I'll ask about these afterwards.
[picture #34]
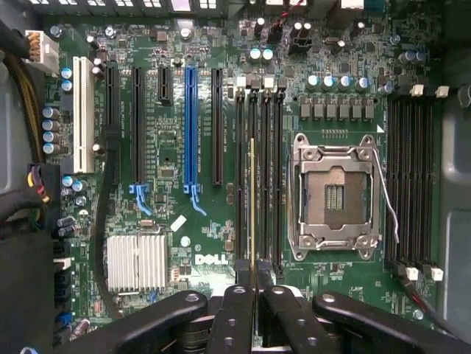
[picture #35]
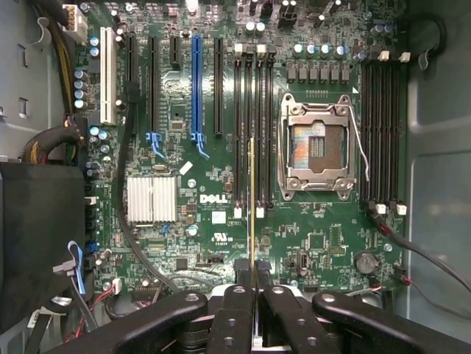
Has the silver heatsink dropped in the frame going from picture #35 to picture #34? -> Yes
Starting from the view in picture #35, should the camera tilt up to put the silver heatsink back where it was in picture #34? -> Yes
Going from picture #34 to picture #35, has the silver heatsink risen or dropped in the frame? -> Risen
